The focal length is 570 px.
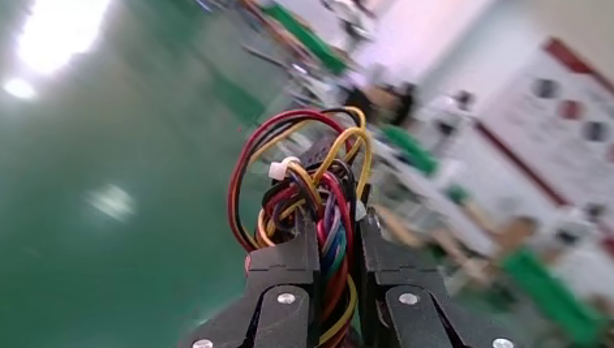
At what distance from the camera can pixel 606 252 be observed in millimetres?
5097

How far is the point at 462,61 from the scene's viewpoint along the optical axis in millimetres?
5519

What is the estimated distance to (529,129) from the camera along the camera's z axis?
533.4cm

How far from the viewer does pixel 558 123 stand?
527.3 cm

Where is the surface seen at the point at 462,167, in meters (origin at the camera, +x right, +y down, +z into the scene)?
(1.472, -0.055, 5.453)

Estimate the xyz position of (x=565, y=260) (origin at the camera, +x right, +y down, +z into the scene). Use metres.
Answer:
(2.361, 0.791, 5.180)

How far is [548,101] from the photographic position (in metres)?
5.310

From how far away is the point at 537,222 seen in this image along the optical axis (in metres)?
5.273

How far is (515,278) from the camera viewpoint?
4.822 meters

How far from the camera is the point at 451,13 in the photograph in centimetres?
545.3

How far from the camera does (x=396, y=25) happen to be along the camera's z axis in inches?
219.45

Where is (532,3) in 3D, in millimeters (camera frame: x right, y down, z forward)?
(2069, -1559, 5381)
